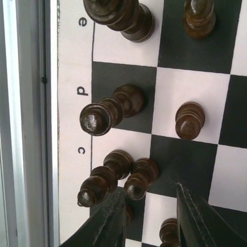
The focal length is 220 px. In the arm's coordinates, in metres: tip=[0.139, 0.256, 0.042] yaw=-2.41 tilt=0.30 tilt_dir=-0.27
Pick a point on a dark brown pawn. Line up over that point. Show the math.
Dark brown pawn: pixel (139, 179)
Going straight down, the gripper lands at: (166, 171)
Gap right in the picture ≈ -0.012 m
Gap up in the picture ≈ 0.004 m
Picture right, in the arm's axes = (cos(yaw), sin(yaw)) = (cos(-2.41), sin(-2.41)) = (-0.744, -0.668)
Picture up, in the arm's axes = (-sin(yaw), cos(yaw)) = (0.668, -0.744)
Move = gap right × picture right + gap up × picture up = -0.012 × (-0.744, -0.668) + 0.004 × (0.668, -0.744) = (0.012, 0.005) m
Target = tip + move = (0.139, 0.256) + (0.012, 0.005) = (0.151, 0.261) m
Distance to move = √(0.012² + 0.005²) = 0.013 m
Already lined up (within 0.02 m)? 0.013 < 0.02, so yes
